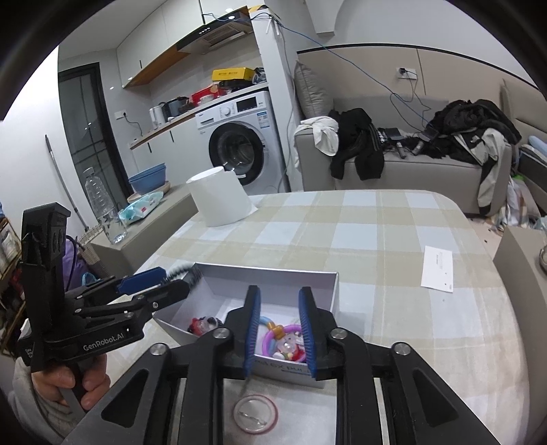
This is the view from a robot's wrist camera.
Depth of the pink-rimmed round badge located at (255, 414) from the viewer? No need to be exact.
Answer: 14 cm
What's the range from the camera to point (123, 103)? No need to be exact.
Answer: 154 cm
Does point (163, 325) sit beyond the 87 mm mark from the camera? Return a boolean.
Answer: True
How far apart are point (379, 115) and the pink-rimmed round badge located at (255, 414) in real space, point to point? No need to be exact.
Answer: 172 cm
